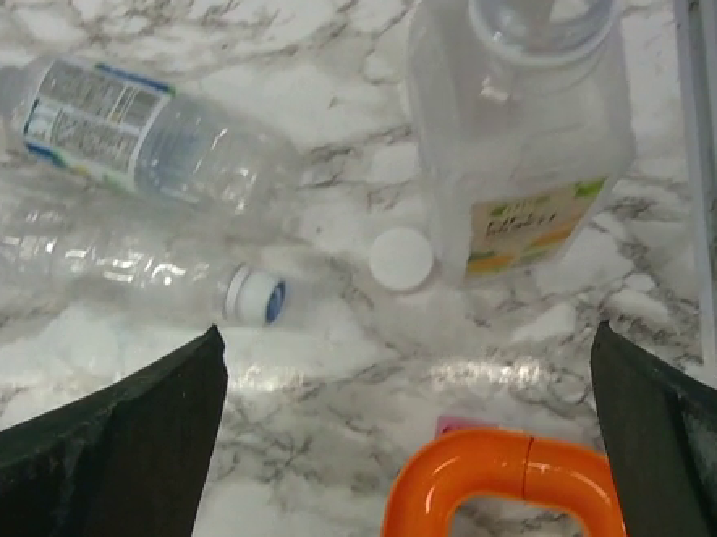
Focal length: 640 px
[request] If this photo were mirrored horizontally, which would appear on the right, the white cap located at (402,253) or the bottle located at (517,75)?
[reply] the white cap
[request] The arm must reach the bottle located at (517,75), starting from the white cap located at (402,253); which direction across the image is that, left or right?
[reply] right
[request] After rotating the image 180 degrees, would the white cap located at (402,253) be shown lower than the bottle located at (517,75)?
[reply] no
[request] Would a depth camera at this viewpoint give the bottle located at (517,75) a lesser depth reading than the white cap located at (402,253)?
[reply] yes
